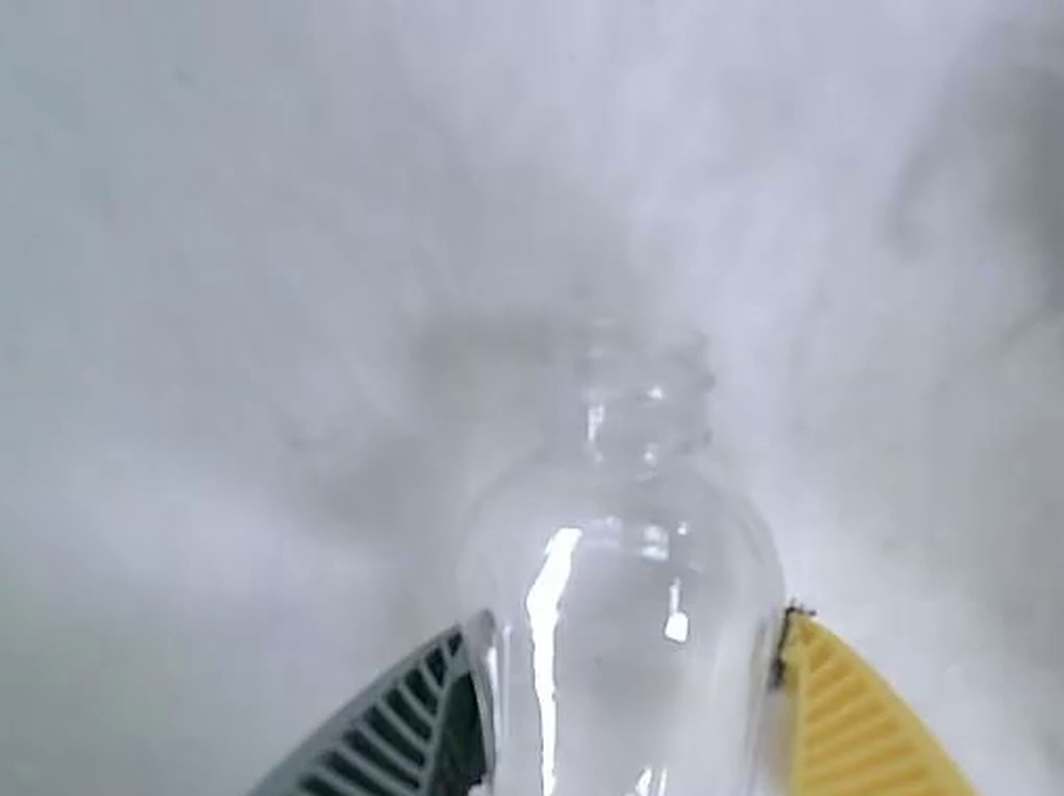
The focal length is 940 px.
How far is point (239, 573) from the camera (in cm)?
14.1
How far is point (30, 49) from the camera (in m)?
0.11
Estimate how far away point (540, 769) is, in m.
0.13
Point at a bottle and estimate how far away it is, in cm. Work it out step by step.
Position in the image: (628, 575)
Edge pixels: (494, 668), (768, 668)
Apparent span = 768 − 494 = 274 px
Actual span ≈ 3.7 cm
Distance = focal length × actual span ÷ apparent span = 940 × 3.7 ÷ 274 = 12.7 cm
